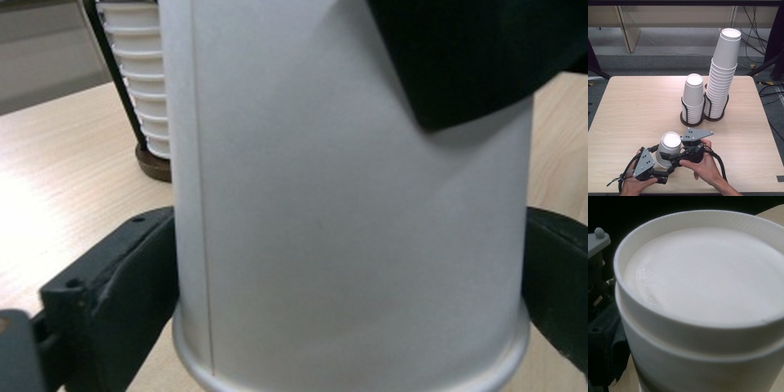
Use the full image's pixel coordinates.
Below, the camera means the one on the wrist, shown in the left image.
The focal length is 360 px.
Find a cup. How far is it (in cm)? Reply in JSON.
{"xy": [336, 200], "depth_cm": 5.5}
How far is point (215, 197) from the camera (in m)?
0.06
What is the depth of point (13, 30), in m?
1.28
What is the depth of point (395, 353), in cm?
6.1
